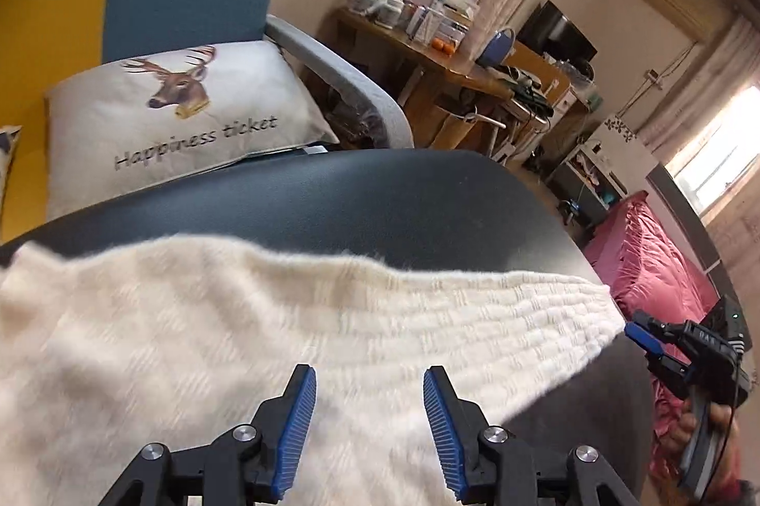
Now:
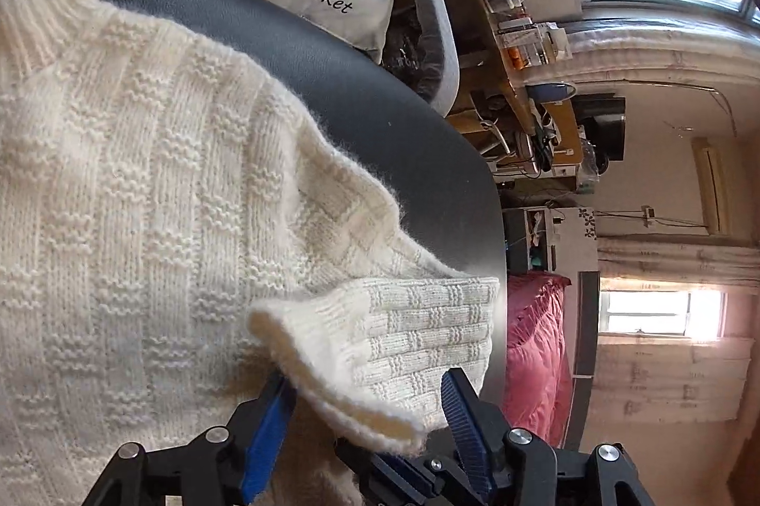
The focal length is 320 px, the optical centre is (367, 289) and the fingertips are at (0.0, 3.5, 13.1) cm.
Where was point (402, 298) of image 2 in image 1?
[432, 323]
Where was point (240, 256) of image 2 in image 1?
[248, 369]
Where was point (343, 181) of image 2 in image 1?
[297, 275]
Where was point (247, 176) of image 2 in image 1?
[223, 315]
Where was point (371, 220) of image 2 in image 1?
[347, 286]
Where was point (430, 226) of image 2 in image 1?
[447, 244]
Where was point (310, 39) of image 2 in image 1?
[243, 178]
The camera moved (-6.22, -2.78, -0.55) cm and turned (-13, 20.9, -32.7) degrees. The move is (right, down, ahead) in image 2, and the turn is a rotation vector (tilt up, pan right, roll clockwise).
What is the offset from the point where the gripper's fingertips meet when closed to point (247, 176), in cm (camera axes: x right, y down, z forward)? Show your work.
Match in image 1: (223, 315)
Lens distortion: large, but it mostly cancels out here
With the camera's turn undone = (223, 315) rotated by (13, -20.9, 32.7) degrees = (78, 91)
Disparity in x = 78 - 247 = -169 px
Pixels from centre = 78 - 367 = -289 px
Depth = (focal length * move right - pixels from centre * move ahead) / disparity = (320 * (-6.22) - (-289) * (-0.55)) / (-169) = (-1990.4 - 158.95) / (-169) = -2149.35 / (-169) = 12.7 cm
Right of the camera ~ -5.3 cm
Down from the camera ~ -4.9 cm
From the fingertips = (right, down, depth) - fingertips = (-5.3, -4.9, 12.7) - (0.0, 3.5, 13.1) = (-5.3, -8.4, -0.4) cm
Between the fingers? no
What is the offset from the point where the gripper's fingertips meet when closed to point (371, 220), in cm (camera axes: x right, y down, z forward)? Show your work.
Match in image 1: (347, 286)
Lens distortion: small
With the camera's turn undone = (347, 286) rotated by (13, -20.9, 32.7) degrees = (253, 164)
Disparity in x = 253 - 371 = -118 px
Pixels from centre = 253 - 367 = -114 px
Depth = (focal length * move right - pixels from centre * move ahead) / disparity = (320 * (-6.22) - (-114) * (-0.55)) / (-118) = (-1990.4 - 62.7) / (-118) = -2053.1 / (-118) = 17.4 cm
Right of the camera = (x - centre x) * depth / focal length = (371 - 367) * 17.4 / 320 = 0.2 cm
Down from the camera = (y - centre y) * depth / focal length = (220 - 289) * 17.4 / 320 = -3.8 cm
From the fingertips = (right, down, depth) - fingertips = (0.2, -3.8, 17.4) - (0.0, 3.5, 13.1) = (0.2, -7.3, 4.3) cm
Between the fingers? no
